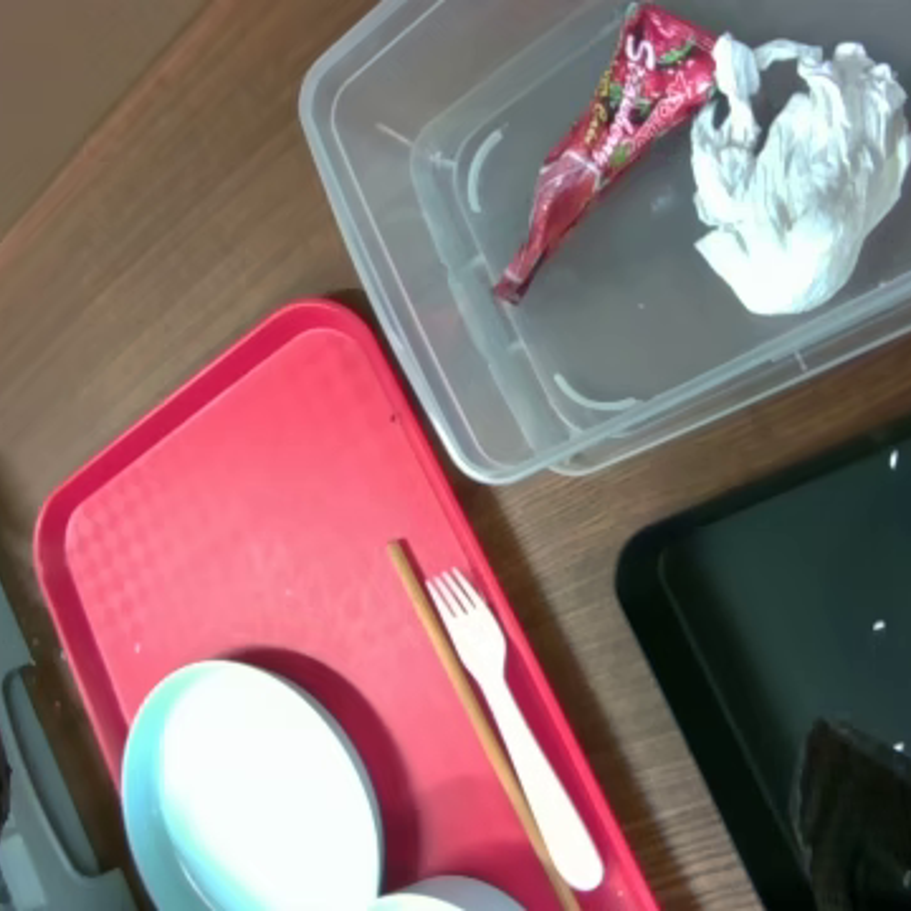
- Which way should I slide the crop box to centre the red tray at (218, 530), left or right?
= left
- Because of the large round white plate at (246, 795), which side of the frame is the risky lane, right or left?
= left
